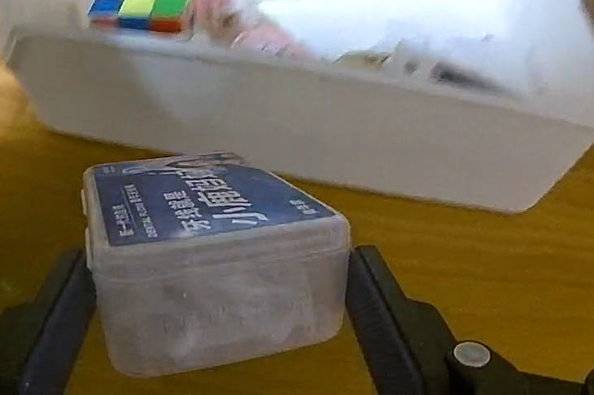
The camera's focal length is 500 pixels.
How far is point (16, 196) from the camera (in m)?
0.254
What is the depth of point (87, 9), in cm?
32.3
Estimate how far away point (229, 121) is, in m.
0.231
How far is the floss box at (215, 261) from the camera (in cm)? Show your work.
Real size ≈ 5.3 cm
Edge pixels: (93, 274), (350, 247)
Size in the image = √((350 − 93)² + (274 − 247)²) = 258 px
Distance from the camera = focal length × real size ÷ size in the image = 500 × 5.3 ÷ 258 = 10.3 cm
